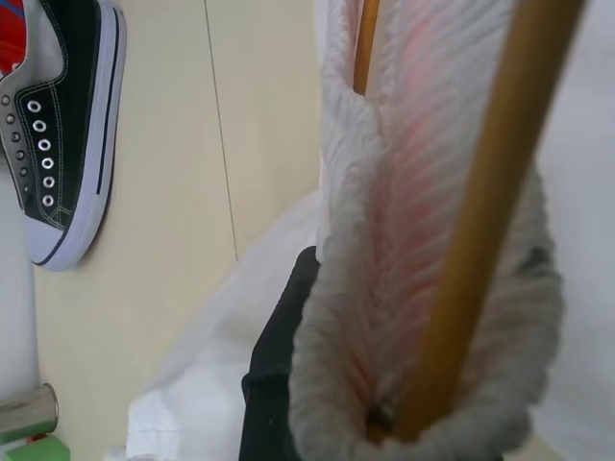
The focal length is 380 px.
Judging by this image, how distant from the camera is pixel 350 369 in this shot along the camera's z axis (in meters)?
0.075

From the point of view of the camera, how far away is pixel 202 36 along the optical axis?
28.5cm

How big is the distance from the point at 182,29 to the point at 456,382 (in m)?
0.326

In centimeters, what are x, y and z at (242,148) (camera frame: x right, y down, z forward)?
(-4.3, -5.6, 25.2)

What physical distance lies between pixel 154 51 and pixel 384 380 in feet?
1.135

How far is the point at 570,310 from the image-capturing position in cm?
14.2

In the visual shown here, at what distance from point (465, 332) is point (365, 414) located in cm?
2.7

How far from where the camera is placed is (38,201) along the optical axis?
35.8 centimetres

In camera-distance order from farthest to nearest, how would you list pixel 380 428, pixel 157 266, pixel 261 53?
pixel 157 266 → pixel 261 53 → pixel 380 428

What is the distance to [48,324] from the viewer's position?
17.94 inches

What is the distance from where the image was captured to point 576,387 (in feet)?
0.460

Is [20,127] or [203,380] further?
[20,127]

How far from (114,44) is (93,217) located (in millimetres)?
164

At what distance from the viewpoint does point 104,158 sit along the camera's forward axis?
358mm

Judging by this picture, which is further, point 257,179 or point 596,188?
point 257,179

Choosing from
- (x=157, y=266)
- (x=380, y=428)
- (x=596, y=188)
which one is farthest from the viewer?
(x=157, y=266)

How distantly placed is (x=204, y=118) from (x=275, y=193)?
0.307 ft

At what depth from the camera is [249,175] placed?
0.248 m

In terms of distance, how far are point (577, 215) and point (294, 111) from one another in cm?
14.9

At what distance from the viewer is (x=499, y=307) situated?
0.088 metres

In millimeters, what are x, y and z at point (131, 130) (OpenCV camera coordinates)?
(-163, -95, 349)

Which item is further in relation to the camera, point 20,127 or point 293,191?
point 20,127

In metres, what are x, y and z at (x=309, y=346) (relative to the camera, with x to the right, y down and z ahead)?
(0.000, 0.022, 0.072)
